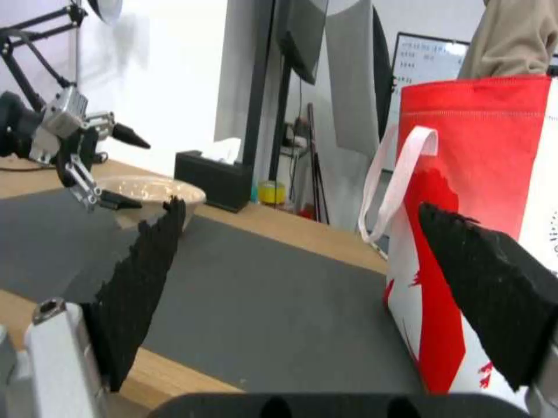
viewer distance to the spot at pixel (200, 93):
0.904 m
viewer distance to the spot at pixel (461, 190):
0.288 m
viewer distance to the spot at pixel (200, 177):
0.770 m
viewer distance to the spot at pixel (444, 253):
0.104 m
